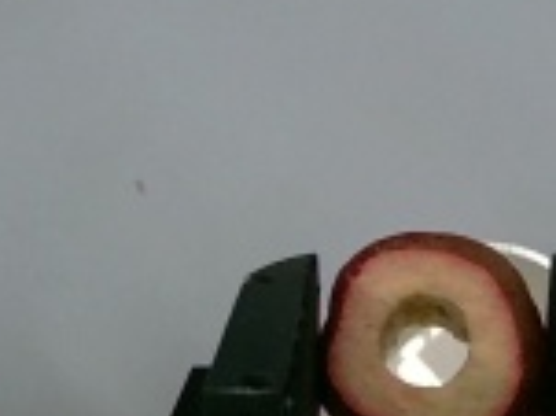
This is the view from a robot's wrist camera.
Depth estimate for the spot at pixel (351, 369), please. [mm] 84 mm
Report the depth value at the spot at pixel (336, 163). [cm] 26.9 cm
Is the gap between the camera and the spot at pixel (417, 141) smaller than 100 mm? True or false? false
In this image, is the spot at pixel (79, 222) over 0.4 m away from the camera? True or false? false
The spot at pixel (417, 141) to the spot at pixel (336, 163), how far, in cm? 2.8 cm
